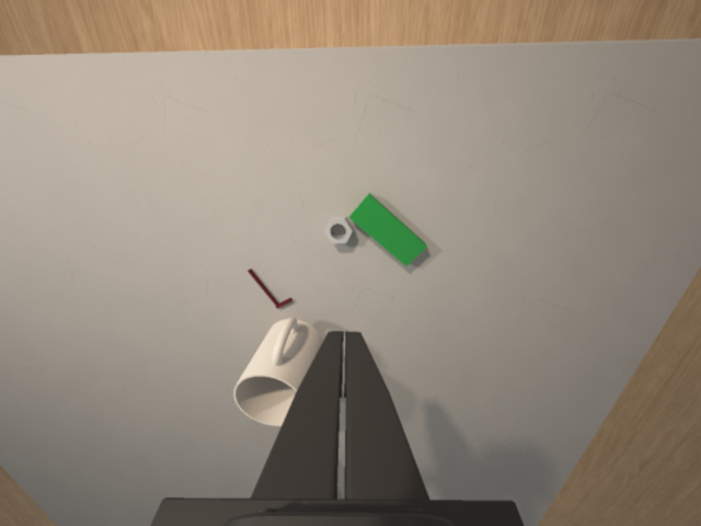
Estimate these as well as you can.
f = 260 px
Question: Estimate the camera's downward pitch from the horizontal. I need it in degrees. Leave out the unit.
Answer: 65

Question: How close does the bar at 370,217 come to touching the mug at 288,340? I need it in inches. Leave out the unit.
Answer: 5

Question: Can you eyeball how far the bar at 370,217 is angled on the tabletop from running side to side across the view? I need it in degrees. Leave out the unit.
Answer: 40

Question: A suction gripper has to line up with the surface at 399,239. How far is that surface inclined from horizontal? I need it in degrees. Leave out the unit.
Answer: 0

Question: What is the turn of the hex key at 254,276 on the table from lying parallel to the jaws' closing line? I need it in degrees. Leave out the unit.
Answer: 56

